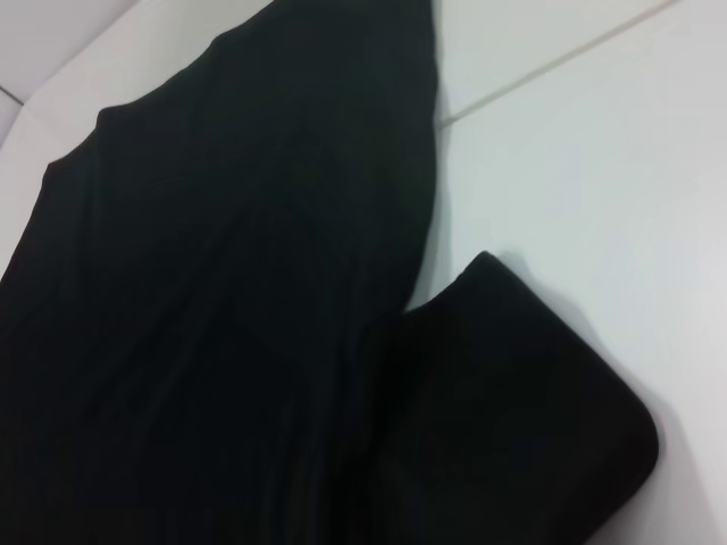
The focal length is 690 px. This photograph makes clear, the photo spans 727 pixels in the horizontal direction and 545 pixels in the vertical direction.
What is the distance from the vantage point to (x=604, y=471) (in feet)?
0.735

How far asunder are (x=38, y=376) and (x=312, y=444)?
0.316 m

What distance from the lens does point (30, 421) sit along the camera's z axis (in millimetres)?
496

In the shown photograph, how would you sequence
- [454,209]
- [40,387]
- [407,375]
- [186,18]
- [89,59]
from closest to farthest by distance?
[407,375] → [454,209] → [40,387] → [186,18] → [89,59]

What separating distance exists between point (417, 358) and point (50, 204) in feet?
1.875

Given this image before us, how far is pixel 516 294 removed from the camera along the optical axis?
281 millimetres

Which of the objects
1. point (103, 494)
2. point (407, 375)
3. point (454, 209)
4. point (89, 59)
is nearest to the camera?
point (407, 375)

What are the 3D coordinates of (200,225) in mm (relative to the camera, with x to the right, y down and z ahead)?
(-121, -36, 492)

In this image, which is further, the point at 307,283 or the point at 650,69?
the point at 307,283

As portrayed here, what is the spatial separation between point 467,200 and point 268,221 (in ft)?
0.495

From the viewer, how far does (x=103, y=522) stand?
378 millimetres

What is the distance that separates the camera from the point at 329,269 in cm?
36.4

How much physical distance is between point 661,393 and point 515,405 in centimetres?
5.1

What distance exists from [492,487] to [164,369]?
0.243 meters

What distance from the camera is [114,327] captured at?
1.613 feet

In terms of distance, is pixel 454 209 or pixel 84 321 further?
pixel 84 321

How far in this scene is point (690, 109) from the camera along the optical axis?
279 millimetres

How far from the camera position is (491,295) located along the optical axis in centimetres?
28.8

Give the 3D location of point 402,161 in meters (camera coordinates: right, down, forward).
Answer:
(0.018, -0.062, 0.378)

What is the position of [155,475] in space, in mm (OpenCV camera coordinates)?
(-115, 107, 371)

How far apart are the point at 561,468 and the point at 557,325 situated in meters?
0.056

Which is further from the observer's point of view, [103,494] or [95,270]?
[95,270]

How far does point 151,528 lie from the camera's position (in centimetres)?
35.0
